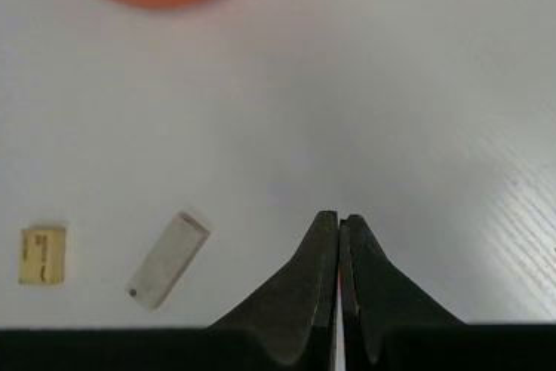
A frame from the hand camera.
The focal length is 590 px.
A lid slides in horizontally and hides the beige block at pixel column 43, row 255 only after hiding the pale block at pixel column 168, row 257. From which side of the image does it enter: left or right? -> right
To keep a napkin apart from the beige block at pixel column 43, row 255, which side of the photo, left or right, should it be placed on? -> right
